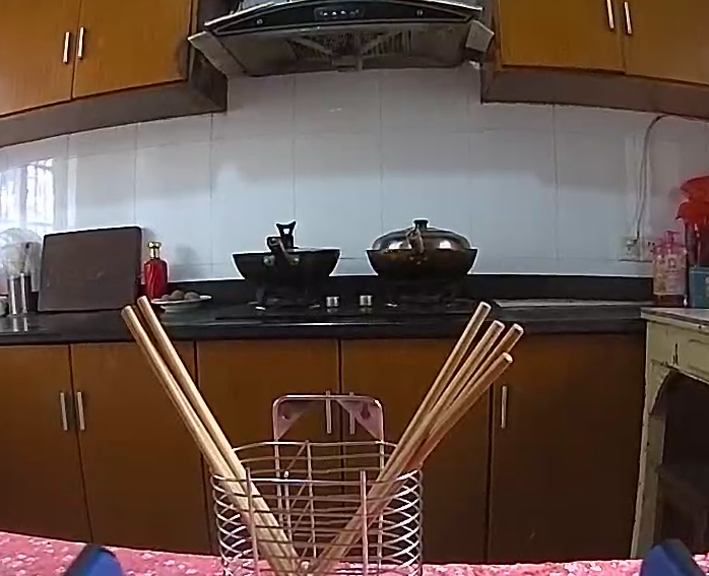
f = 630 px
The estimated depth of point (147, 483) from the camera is five feet.
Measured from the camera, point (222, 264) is seven feet away.
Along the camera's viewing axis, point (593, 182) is six feet out.
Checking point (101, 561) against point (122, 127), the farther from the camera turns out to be point (122, 127).
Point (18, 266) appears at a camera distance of seven feet.
